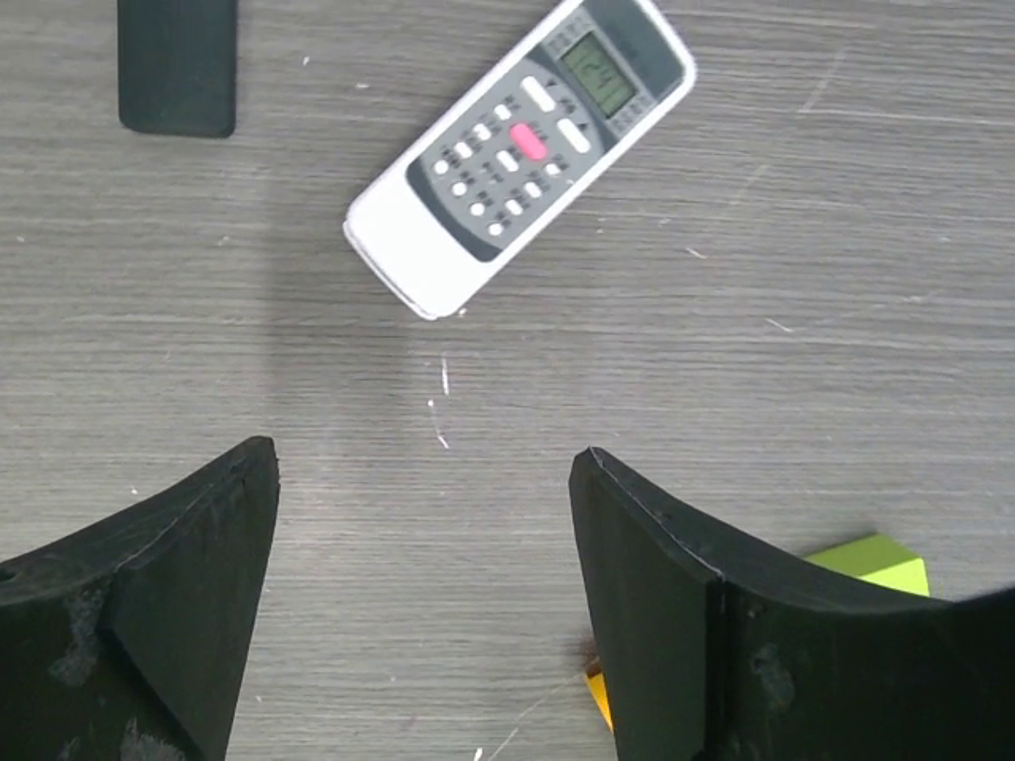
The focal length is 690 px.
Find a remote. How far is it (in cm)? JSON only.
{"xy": [593, 78], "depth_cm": 24.3}
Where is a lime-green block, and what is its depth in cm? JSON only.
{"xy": [874, 558], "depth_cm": 28.5}
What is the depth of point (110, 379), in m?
0.260
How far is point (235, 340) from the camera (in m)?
0.262
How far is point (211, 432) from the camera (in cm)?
26.7
